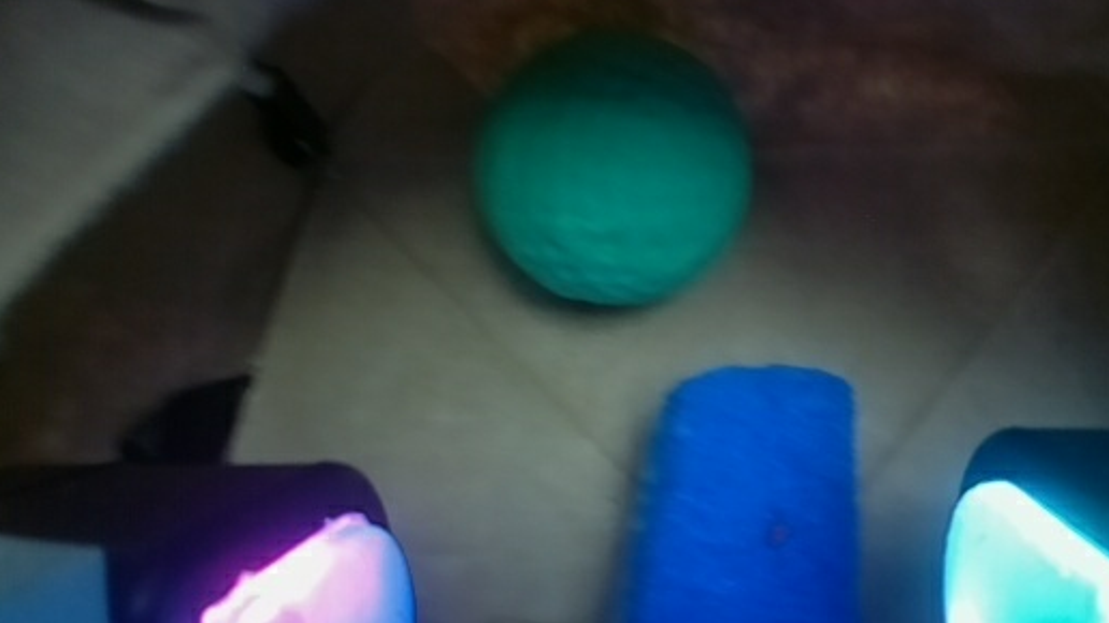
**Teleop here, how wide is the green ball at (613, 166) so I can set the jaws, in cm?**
3.9 cm

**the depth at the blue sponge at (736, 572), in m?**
0.077 m

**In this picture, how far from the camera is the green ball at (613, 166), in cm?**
9.2 cm

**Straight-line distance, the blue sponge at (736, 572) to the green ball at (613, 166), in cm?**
5.0 cm

